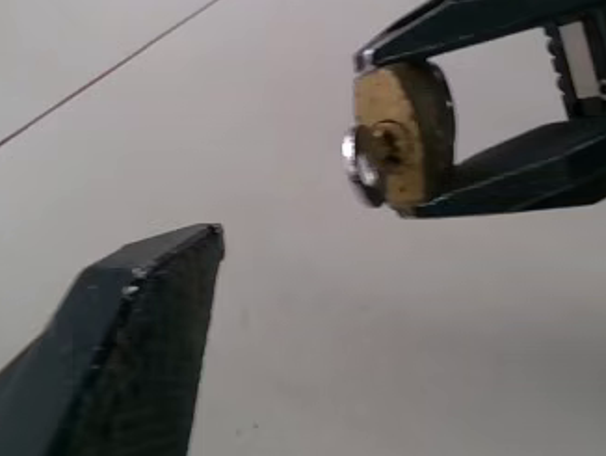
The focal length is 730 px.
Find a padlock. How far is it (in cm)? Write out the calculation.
Location: (406, 131)
Opposite edges: (399, 64), (399, 214)
Size in the image = 214 − 64 = 150 px
Real size ≈ 2.7 cm
Depth = focal length × real size ÷ size in the image = 730 × 2.7 ÷ 150 = 13.1 cm
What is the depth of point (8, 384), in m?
0.063
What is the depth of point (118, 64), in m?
0.333
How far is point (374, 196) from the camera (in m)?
0.133
